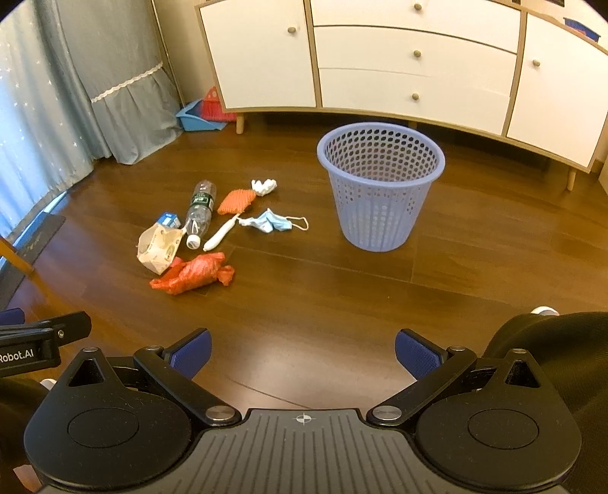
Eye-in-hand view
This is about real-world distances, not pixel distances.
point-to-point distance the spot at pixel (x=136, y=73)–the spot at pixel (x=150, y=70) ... 6.4 cm.
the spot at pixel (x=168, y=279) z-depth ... 56.1 cm.
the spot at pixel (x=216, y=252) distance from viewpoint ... 65.0 cm.
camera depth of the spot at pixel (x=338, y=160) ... 56.5 cm.
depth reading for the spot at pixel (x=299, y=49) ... 68.5 cm.
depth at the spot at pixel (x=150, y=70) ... 86.8 cm.
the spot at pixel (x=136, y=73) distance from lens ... 83.1 cm.
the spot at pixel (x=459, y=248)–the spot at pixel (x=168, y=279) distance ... 65.0 cm.
